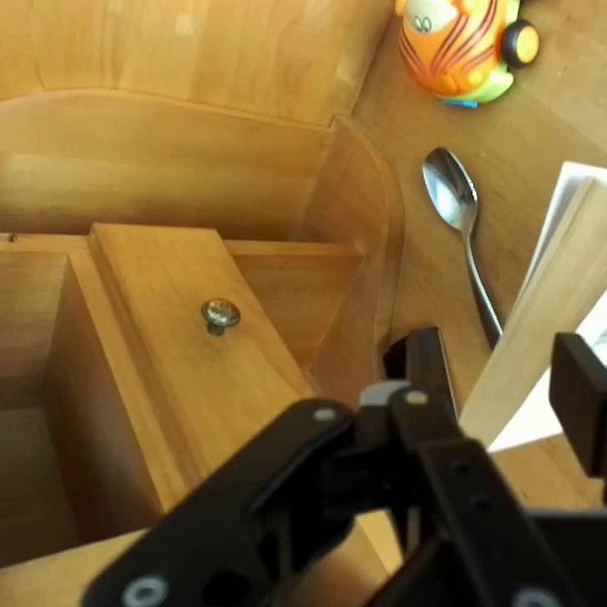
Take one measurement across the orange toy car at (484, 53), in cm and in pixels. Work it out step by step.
Actual size ≈ 9.1 cm
Edge pixels: (401, 53), (537, 53)
Size in the image = 537 − 401 = 136 px
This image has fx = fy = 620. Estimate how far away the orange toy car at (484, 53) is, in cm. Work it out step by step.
Distance = focal length × actual size ÷ size in the image = 620 × 9.1 ÷ 136 = 41.5 cm
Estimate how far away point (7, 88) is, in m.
0.41
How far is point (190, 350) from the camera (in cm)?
33.4
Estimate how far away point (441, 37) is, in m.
0.40
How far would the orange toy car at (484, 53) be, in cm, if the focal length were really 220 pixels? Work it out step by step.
Distance = focal length × actual size ÷ size in the image = 220 × 9.1 ÷ 136 = 14.7 cm
